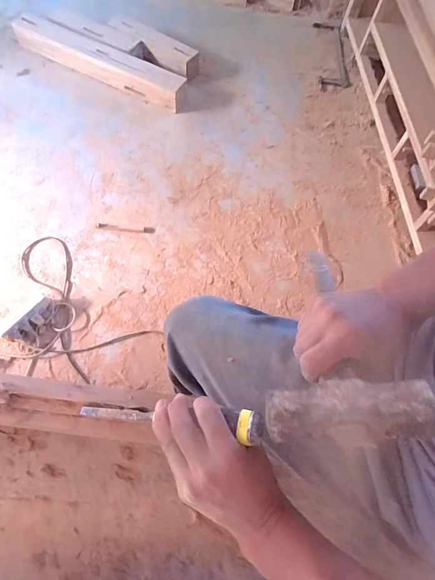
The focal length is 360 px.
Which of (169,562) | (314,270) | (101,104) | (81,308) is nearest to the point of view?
(169,562)

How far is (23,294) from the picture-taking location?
1.313m

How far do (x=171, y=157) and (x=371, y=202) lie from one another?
0.964 m

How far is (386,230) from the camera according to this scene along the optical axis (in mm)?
1615

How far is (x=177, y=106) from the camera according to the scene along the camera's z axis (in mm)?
1785

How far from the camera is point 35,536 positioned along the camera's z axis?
0.462 m

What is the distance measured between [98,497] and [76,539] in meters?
0.051

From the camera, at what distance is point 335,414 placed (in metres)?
0.275

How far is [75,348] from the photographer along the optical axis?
127.8 centimetres

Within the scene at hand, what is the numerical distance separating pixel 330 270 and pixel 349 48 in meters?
1.402

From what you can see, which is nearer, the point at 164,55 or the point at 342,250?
the point at 342,250

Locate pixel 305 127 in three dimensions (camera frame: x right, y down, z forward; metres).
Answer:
(0.460, -0.843, 1.864)

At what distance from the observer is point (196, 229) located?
155.5cm

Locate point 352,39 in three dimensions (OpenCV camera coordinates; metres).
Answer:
(0.777, -1.442, 2.060)

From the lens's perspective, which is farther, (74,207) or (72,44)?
(72,44)

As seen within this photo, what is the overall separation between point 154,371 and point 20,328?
1.610ft

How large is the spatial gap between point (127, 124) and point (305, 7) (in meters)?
1.421

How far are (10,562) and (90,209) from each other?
4.343 feet

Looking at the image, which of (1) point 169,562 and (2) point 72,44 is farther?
(2) point 72,44

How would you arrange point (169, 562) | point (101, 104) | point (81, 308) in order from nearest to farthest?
point (169, 562), point (81, 308), point (101, 104)

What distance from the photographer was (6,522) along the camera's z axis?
46.7 cm

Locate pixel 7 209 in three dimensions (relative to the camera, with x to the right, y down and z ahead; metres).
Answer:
(-0.889, -0.342, 1.515)

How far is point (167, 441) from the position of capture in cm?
35.0
